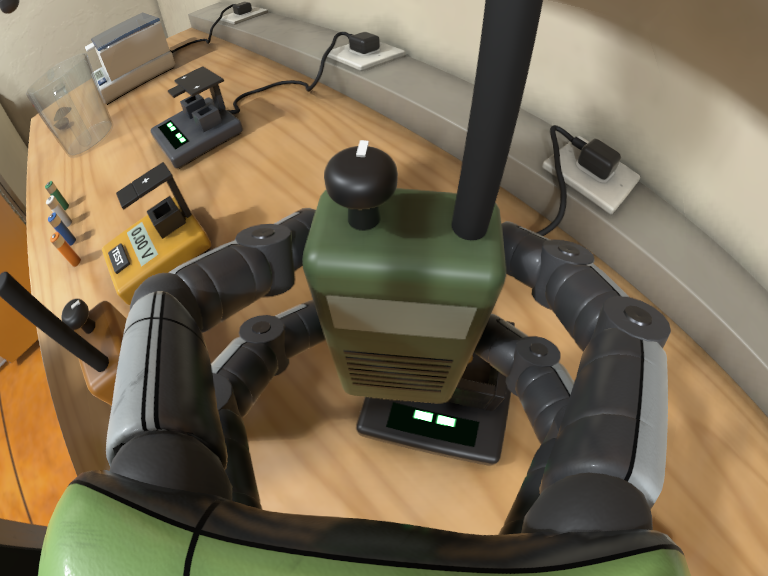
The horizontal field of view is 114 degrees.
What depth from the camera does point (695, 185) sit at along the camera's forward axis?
0.953 ft

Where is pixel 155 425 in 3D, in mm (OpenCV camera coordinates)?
(-32, 19, 45)

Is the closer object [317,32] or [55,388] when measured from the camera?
[55,388]

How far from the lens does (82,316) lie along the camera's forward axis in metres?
0.164

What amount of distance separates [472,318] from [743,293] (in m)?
0.360

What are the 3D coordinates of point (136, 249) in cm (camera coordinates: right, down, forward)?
(-24.1, -3.8, 32.3)

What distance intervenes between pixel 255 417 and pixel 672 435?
33.7cm

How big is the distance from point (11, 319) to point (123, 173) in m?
1.311

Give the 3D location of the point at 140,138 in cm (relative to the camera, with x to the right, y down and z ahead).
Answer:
(-37.6, -23.1, 48.5)

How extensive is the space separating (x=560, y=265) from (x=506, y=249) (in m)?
0.020

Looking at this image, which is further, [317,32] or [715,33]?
[317,32]

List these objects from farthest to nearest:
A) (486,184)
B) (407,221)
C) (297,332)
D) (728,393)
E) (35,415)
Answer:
(35,415) → (728,393) → (297,332) → (407,221) → (486,184)

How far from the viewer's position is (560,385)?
0.106 metres

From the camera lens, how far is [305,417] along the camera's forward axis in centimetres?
26.7

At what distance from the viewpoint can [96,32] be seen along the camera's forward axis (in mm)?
1087

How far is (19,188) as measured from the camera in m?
0.915

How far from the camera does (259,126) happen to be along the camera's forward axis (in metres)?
0.471

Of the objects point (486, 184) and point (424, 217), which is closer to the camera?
point (486, 184)

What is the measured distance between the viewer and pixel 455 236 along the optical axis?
3.98 inches

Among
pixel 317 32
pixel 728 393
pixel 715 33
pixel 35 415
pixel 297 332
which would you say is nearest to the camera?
pixel 297 332

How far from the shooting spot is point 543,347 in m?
0.122

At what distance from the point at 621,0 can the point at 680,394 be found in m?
0.359

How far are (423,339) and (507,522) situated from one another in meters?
0.064
